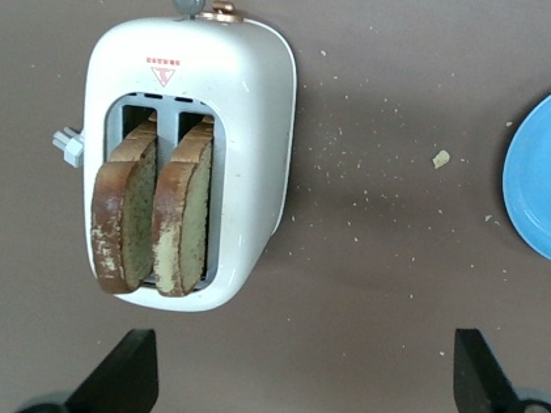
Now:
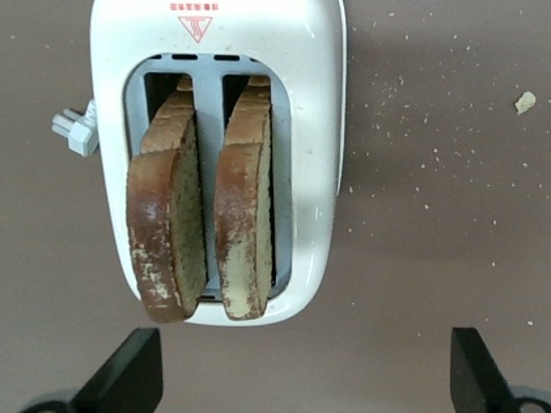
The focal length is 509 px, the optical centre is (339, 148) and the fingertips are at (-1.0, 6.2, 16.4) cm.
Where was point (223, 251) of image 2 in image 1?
[156, 236]
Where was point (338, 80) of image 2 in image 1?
[269, 124]
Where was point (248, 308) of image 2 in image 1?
[172, 285]
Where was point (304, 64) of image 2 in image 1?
[239, 110]
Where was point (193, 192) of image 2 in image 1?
[147, 196]
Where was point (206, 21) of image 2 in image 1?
[170, 72]
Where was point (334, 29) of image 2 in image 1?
[268, 87]
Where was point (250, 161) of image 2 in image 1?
[184, 174]
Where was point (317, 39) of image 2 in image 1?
[251, 93]
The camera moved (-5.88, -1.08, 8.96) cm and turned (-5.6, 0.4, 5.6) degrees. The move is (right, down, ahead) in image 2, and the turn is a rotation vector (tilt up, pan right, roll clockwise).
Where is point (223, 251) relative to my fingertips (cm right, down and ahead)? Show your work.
Same point in image 1: (156, 236)
Lens distortion: small
With the camera's turn undone = (156, 236) rotated by (5.6, -0.4, -5.6) degrees = (161, 203)
Parallax in x = 161 - 223 = -62 px
Pixels from centre = 161 - 339 = -178 px
Depth = (focal length * move right - pixels from centre * move ahead) / parallax = (509 * (-5.88) - (-178) * 8.96) / (-62) = (-2992.92 - (-1594.88)) / (-62) = -1398.04 / (-62) = 22.5 cm
Right of the camera = (x - centre x) * depth / focal length = (223 - 339) * 22.5 / 509 = -5.1 cm
Down from the camera = (y - centre y) * depth / focal length = (251 - 148) * 22.5 / 509 = 4.6 cm
From the fingertips = (right, down, depth) - fingertips = (-5.1, 4.6, 22.5) - (-1.0, 6.2, 16.4) = (-4.1, -1.6, 6.1) cm
Would the fingertips close on that exact spot? no
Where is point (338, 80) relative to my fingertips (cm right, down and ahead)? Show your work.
Same point in image 1: (269, 124)
Lens distortion: small
With the camera's turn undone = (269, 124) rotated by (5.6, -0.4, -5.6) degrees = (260, 81)
Parallax in x = 260 - 338 = -78 px
Pixels from centre = 260 - 339 = -79 px
Depth = (focal length * move right - pixels from centre * move ahead) / parallax = (509 * (-5.88) - (-79) * 8.96) / (-78) = (-2992.92 - (-707.84)) / (-78) = -2285.08 / (-78) = 29.3 cm
Right of the camera = (x - centre x) * depth / focal length = (338 - 339) * 29.3 / 509 = -0.1 cm
Down from the camera = (y - centre y) * depth / focal length = (80 - 148) * 29.3 / 509 = -3.9 cm
From the fingertips = (right, down, depth) - fingertips = (-0.1, -3.9, 29.3) - (-1.0, 6.2, 16.4) = (0.9, -10.1, 12.9) cm
Would the fingertips close on that exact spot? no
